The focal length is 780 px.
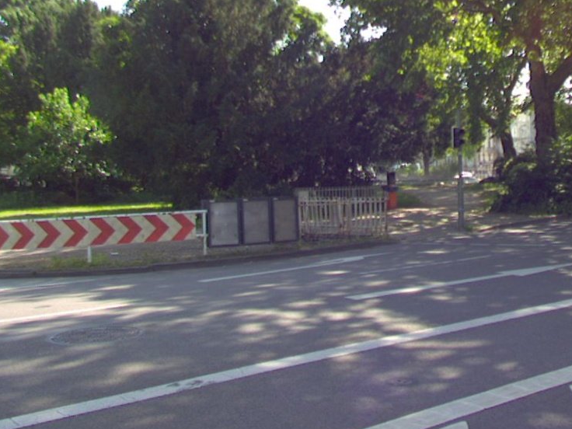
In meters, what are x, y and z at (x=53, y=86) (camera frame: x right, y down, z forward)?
(-13.28, -7.21, 46.11)

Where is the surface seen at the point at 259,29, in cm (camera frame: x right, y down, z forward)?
(-87, -606, 2605)

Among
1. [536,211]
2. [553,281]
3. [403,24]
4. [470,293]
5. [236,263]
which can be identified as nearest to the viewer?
[470,293]

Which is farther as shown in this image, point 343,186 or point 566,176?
point 343,186

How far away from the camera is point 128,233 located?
1516 cm

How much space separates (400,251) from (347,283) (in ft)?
18.3

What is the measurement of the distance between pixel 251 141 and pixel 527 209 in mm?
9733

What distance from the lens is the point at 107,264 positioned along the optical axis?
15042 mm

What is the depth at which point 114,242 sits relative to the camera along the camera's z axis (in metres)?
15.2

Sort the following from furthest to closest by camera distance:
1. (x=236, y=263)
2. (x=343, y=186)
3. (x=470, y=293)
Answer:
(x=343, y=186), (x=236, y=263), (x=470, y=293)

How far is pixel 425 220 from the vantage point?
952 inches

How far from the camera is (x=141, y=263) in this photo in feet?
49.4

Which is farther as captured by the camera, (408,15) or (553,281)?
(408,15)

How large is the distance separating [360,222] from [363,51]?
48.9ft

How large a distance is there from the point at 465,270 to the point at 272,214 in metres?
5.72

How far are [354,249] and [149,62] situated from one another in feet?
43.2

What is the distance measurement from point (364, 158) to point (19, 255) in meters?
13.6

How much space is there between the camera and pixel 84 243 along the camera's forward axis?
15172mm

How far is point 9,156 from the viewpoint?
48.8 m

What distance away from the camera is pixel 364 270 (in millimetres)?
12135

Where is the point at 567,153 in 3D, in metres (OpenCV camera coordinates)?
(9.21, -1.93, 24.48)

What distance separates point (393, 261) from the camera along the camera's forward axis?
1335 centimetres

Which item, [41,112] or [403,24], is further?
[41,112]
